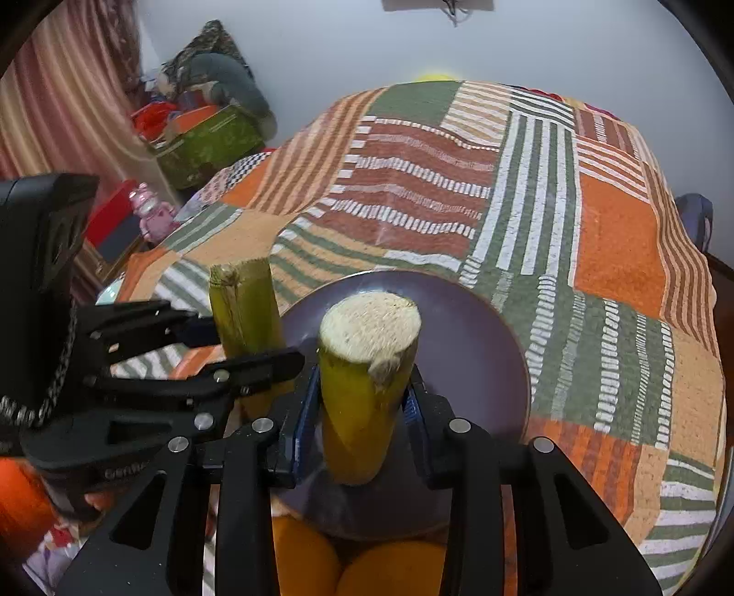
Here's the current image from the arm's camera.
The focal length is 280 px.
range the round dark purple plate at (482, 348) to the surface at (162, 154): 164.3 cm
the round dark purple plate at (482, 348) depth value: 17.4 cm
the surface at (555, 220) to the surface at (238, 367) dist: 30.2 cm
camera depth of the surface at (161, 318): 13.1 cm
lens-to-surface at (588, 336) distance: 15.9 cm
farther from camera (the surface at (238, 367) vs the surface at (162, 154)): The surface at (162, 154)
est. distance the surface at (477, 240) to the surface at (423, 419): 21.3 cm
